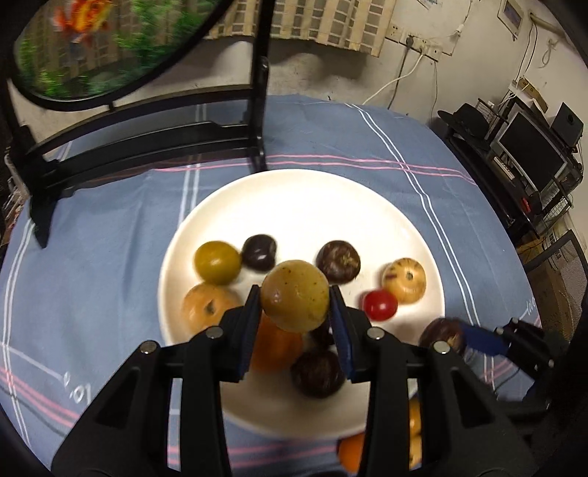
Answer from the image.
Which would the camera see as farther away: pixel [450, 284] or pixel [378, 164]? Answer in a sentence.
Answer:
I'd go with pixel [378, 164].
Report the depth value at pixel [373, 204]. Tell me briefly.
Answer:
Estimated at 24.1cm.
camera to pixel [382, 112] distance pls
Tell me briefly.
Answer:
Estimated at 42.0cm.
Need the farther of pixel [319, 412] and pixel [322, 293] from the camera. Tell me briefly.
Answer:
pixel [319, 412]
